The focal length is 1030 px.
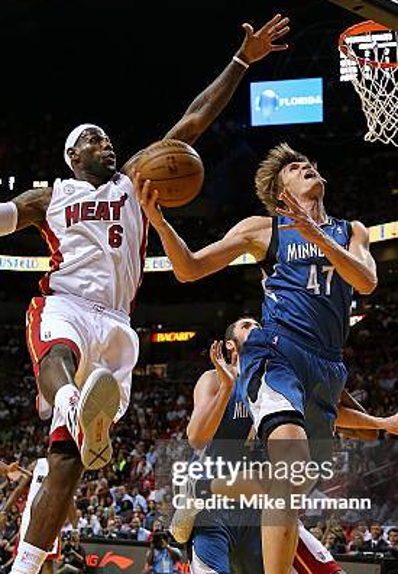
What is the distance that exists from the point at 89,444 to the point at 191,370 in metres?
25.5

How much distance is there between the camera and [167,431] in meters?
25.8

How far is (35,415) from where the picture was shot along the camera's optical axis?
29459 mm

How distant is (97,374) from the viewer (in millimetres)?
3991

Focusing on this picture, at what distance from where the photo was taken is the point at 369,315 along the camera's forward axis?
27.5 metres

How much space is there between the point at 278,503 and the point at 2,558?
14.7m

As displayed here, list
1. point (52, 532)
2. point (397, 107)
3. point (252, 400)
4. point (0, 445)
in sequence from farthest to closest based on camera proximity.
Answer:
point (0, 445) → point (397, 107) → point (252, 400) → point (52, 532)

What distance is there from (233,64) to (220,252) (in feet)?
3.90

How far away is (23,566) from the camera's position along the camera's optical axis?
4.09 metres

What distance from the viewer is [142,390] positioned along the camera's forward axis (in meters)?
29.4

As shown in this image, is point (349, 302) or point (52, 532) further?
point (349, 302)

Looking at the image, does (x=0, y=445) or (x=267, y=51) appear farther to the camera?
(x=0, y=445)

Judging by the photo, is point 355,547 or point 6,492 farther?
point 6,492

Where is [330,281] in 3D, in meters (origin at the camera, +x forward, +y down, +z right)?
(5.04, -0.02, 0.64)

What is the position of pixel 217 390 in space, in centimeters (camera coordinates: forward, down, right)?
(525, 53, 10)

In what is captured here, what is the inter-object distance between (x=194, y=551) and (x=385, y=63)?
819 cm

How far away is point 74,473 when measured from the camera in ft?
13.7

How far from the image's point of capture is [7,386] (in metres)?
31.4

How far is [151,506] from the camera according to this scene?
61.1 ft

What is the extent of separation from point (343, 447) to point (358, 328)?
12189mm

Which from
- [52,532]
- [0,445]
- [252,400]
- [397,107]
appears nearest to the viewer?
[52,532]

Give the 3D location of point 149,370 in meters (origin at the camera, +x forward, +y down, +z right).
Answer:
(31.15, 2.53, -1.49)

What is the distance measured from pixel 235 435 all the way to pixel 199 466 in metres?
0.37
